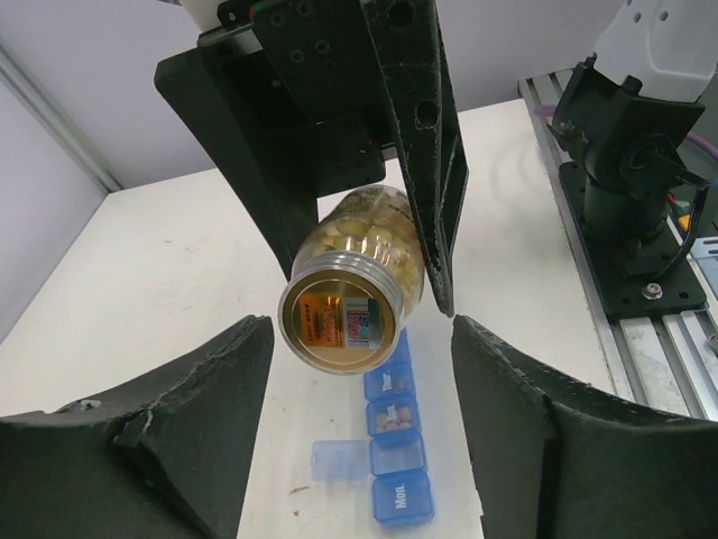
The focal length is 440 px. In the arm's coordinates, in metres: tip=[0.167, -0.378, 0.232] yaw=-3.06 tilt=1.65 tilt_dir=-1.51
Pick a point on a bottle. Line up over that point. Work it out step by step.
Bottle: at (350, 295)
Spot straight below the gripper: (359, 327)
Gap right in the image ~ 0.004 m
Gap up in the image ~ -0.002 m
Image right, in the arm's axes = (cos(yaw), sin(yaw)) = (cos(-3.06), sin(-3.06)) = (-0.997, -0.082)
Image up, in the arm's axes = (-sin(yaw), cos(yaw)) = (0.082, -0.997)
Move = gap right * image right + gap up * image up = 0.004 * (-0.997, -0.082) + (-0.002) * (0.082, -0.997) = (-0.004, 0.002) m
Goal = tip + move = (0.167, -0.378) + (-0.004, 0.002) = (0.163, -0.376) m
Length of the move = sqrt((-0.004)**2 + 0.002**2) = 0.004 m
Lined up already (within 0.02 m)? 0.004 < 0.02, so yes
